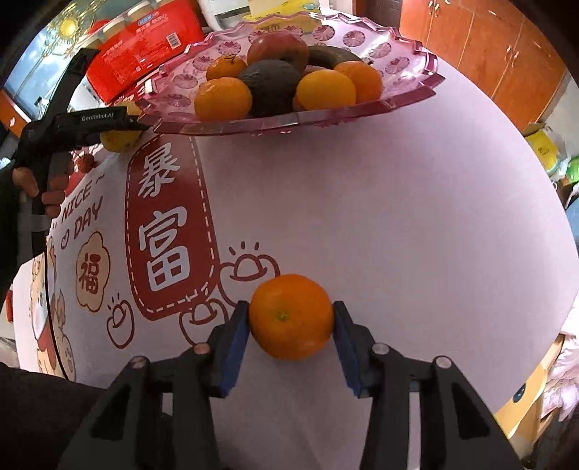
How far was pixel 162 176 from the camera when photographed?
0.183 m

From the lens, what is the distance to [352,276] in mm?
135

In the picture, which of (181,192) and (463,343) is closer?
(463,343)

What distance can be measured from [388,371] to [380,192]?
0.125 m

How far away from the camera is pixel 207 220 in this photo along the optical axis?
0.525ft

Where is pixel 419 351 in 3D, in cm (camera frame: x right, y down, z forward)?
(8.4, 6.7, 11.5)

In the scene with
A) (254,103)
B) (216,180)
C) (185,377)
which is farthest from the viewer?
(216,180)

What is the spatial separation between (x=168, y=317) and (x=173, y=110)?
16.7 cm

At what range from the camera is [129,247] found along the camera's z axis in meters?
0.164

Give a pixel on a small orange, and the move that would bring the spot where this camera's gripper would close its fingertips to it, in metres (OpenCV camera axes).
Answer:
[291,316], offset (-0.001, -0.005, -0.031)

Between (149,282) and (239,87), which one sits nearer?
(239,87)

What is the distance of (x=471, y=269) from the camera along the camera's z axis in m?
0.123

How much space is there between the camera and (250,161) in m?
0.171

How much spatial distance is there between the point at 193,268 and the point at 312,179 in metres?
0.110

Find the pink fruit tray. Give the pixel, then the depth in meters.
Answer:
[405,96], 0.091 meters

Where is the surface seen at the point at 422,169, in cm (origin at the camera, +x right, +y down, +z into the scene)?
(10.9, -6.6, 15.1)

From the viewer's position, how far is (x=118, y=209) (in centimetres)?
18.2

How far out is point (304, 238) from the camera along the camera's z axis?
0.146m

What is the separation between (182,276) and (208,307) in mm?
32
